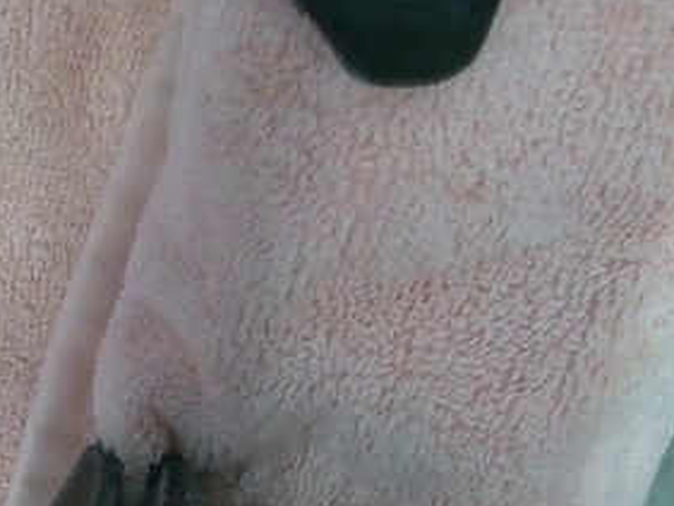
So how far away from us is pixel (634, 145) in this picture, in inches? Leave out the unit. 5.1
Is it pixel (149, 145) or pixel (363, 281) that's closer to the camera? pixel (363, 281)
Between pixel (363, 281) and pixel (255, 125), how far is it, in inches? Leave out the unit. 1.0
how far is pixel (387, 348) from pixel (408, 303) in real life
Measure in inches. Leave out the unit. 0.3
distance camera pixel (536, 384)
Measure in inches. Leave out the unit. 5.2
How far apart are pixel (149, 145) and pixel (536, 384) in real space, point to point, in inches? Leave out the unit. 2.8
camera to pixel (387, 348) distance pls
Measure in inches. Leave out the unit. 5.1
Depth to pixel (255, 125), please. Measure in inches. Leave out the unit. 5.0
